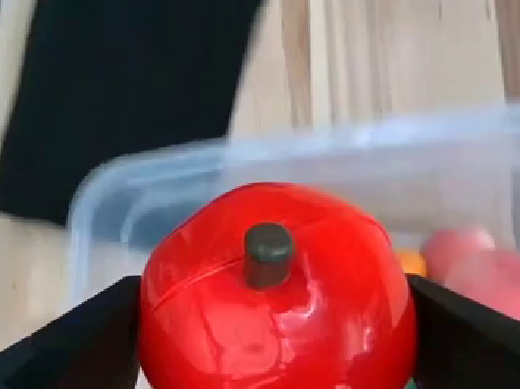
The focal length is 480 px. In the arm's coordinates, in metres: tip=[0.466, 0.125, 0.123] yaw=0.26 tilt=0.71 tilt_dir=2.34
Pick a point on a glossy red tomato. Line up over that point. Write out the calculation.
Glossy red tomato: at (273, 322)
Where the gripper would land: (276, 295)
Error right in the picture ≈ 0.009 m
Error up in the picture ≈ -0.006 m
Picture right, in the arm's axes = (cos(yaw), sin(yaw)) = (cos(0.26), sin(0.26)) = (0.966, 0.257)
Picture up, in the arm's axes = (-sin(yaw), cos(yaw)) = (-0.257, 0.966)
Move = error right × picture right + error up × picture up = 0.009 × (0.966, 0.257) + (-0.006) × (-0.257, 0.966) = (0.010, -0.003) m
Target = tip + move = (0.466, 0.125) + (0.010, -0.003) = (0.476, 0.122) m
Length of the move = √(0.010² + (-0.003)²) = 0.010 m
Lined up before the move (within 0.02 m)? 0.010 < 0.02, so yes
